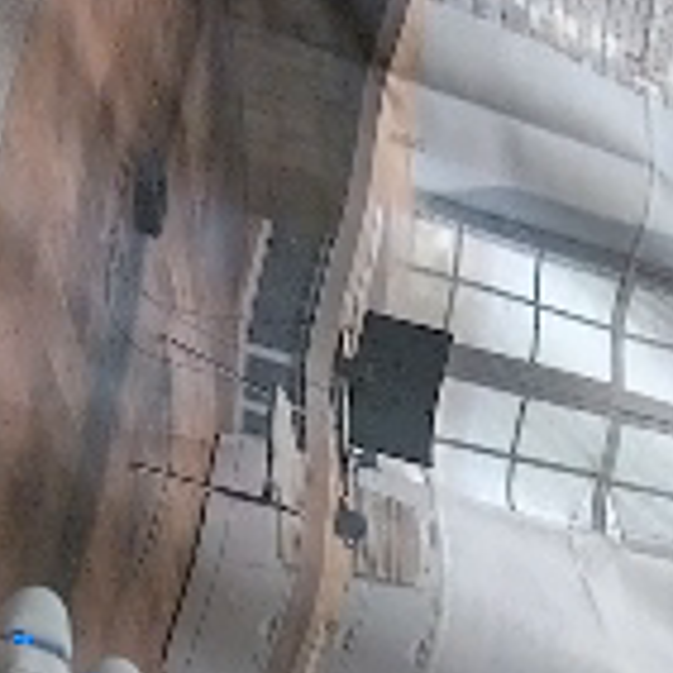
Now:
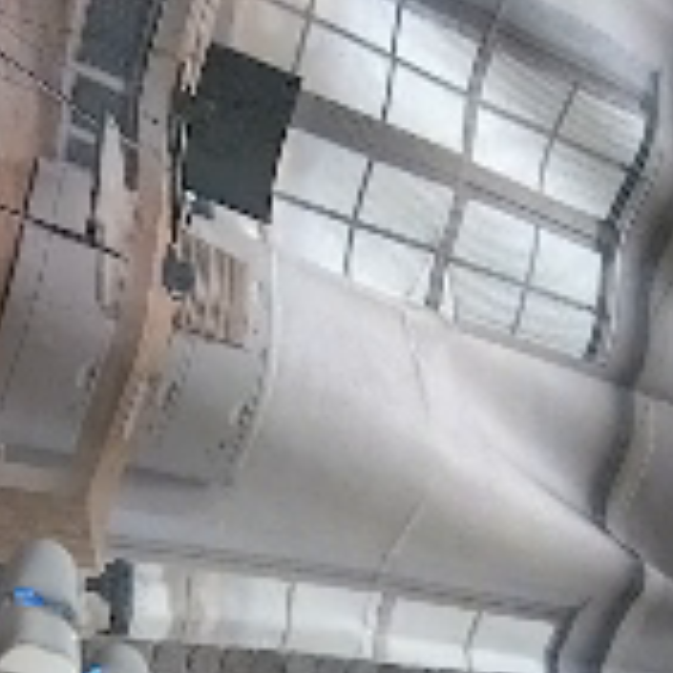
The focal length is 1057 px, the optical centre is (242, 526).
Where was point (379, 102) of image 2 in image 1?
[528, 346]
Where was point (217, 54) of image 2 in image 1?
[373, 322]
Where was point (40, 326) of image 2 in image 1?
[225, 584]
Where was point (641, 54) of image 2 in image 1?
out of view
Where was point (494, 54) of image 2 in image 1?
[634, 290]
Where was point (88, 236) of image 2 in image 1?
[265, 497]
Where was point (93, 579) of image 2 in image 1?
out of view
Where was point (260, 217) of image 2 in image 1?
[423, 462]
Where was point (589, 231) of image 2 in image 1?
out of view
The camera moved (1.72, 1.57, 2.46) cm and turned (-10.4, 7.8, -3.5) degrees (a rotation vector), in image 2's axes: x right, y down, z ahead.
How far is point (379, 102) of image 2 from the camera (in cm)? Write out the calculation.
Same point in image 1: (528, 346)
Lens distortion: small, but non-square pixels can throw off triangulation
Depth by eye: about 60.2 cm
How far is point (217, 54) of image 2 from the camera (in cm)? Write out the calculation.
Same point in image 1: (373, 322)
Lens distortion: small, but non-square pixels can throw off triangulation
Depth by eye: about 56.1 cm
